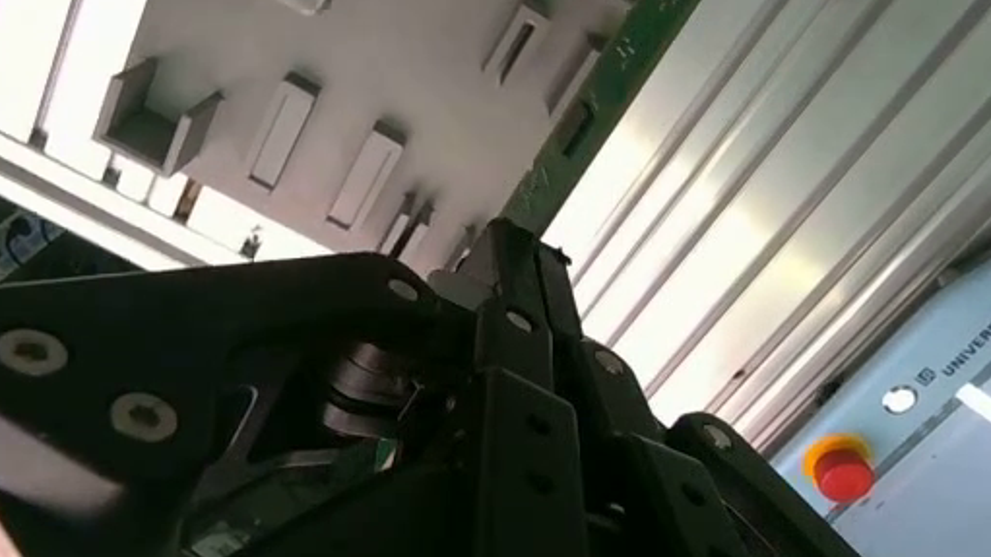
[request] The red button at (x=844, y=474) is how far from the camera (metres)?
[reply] 0.412 m.
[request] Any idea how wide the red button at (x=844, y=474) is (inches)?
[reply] Something like 1.2 in.
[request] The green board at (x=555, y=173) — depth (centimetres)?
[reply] Around 17.4 cm.
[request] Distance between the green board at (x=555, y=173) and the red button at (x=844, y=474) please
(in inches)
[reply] About 12.7 in, straight-line.
